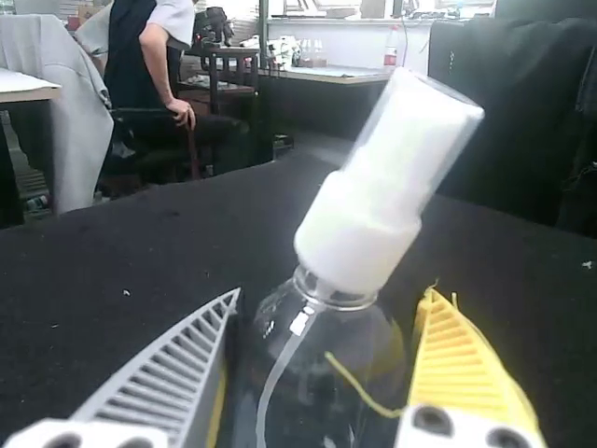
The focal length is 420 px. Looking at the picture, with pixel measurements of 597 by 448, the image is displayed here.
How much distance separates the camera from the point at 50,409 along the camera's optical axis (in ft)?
0.647

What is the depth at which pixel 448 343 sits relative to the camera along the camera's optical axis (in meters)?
0.100

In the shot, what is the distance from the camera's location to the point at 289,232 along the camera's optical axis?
38.0 centimetres

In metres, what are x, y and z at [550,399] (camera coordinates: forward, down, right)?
(0.218, 0.093, 0.136)

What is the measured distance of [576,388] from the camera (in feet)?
0.739

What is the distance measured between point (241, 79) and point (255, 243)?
92.43 inches

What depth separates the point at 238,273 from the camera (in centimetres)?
31.4

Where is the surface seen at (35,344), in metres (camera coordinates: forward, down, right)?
(0.236, 0.070, -0.140)

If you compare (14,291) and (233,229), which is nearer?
(14,291)

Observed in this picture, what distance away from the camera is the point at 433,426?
0.076 meters

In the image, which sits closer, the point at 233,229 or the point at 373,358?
the point at 373,358

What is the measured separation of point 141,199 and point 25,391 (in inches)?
10.03

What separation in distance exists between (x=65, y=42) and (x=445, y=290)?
5.400 ft

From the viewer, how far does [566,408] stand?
0.213 metres

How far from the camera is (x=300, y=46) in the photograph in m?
2.809

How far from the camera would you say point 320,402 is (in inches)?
3.85

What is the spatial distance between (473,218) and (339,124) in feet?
6.798

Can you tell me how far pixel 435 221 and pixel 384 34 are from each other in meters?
2.484

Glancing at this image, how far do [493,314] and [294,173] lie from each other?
31.1cm

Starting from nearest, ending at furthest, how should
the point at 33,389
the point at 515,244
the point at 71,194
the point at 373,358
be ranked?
the point at 373,358, the point at 33,389, the point at 515,244, the point at 71,194

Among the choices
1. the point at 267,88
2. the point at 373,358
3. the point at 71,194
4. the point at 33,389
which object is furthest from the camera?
the point at 267,88

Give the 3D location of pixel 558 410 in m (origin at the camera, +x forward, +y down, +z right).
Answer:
(0.212, 0.096, 0.136)

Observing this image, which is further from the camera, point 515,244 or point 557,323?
point 515,244
